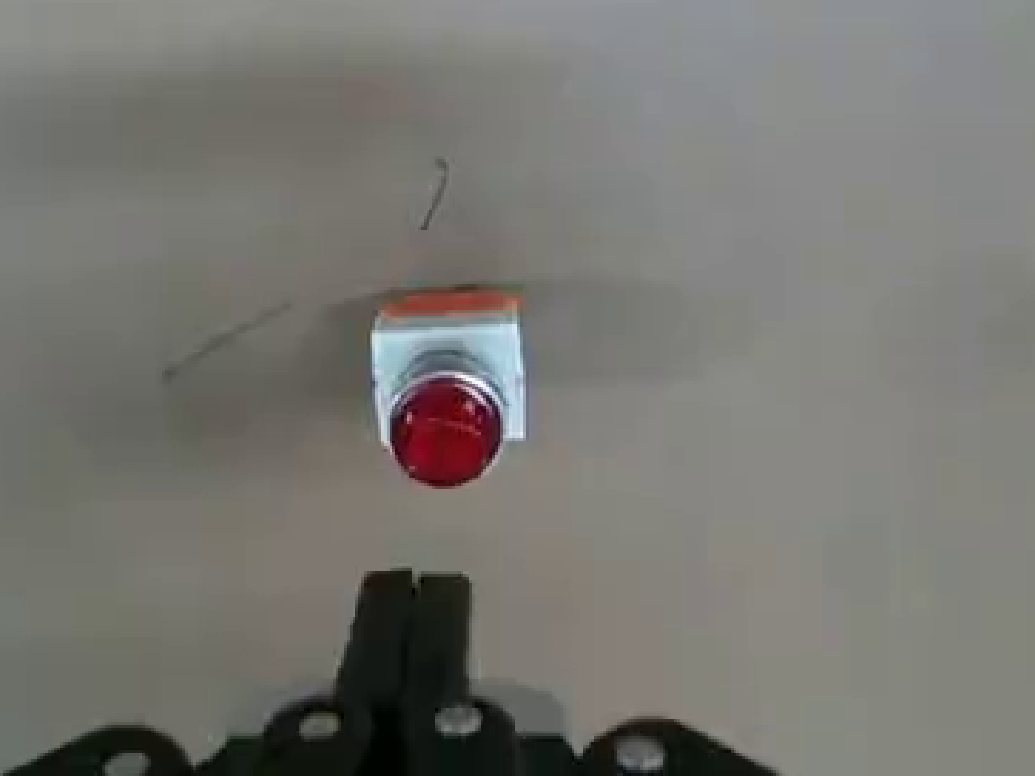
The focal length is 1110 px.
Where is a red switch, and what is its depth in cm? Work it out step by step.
Pixel: (444, 393)
Endpoints: (390, 430), (504, 430)
Apparent span = 504 - 390 = 114 px
Actual span ≈ 2.5 cm
Distance from the camera = focal length × actual span / apparent span = 1110 × 2.5 / 114 = 24.3 cm
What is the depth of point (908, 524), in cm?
33.2
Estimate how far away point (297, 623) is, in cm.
33.9
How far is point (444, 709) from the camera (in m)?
0.110
